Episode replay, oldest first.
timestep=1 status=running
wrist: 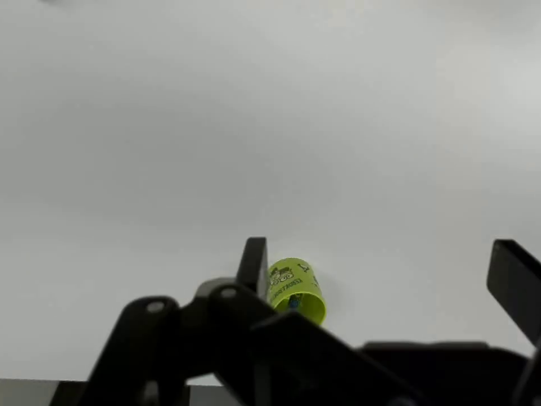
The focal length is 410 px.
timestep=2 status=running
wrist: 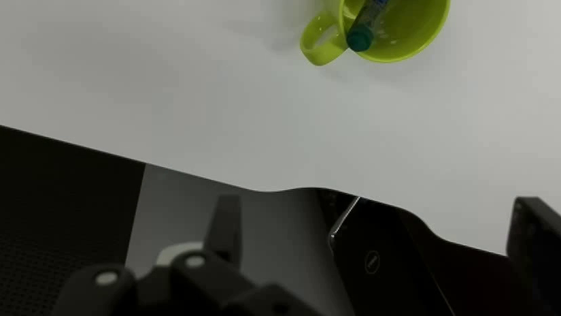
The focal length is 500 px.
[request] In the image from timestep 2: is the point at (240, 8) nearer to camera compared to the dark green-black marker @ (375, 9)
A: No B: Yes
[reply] A
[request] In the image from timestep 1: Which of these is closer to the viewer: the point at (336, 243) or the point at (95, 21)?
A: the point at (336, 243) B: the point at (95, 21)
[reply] B
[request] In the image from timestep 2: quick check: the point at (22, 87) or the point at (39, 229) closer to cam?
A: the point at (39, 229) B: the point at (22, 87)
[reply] B
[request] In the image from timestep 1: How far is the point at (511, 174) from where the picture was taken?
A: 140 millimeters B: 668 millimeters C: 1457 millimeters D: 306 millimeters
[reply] B
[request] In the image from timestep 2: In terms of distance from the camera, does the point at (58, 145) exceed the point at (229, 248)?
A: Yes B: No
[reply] A
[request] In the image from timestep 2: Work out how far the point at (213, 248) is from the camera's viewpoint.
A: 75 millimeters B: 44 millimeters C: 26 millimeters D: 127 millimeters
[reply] D
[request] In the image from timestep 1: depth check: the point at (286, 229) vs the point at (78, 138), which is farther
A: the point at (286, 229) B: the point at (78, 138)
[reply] A
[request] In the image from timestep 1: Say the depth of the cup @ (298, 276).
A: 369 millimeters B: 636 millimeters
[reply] B
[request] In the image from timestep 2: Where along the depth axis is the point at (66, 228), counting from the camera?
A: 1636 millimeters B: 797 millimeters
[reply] B
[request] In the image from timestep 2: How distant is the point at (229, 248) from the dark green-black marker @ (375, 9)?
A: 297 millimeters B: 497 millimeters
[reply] A
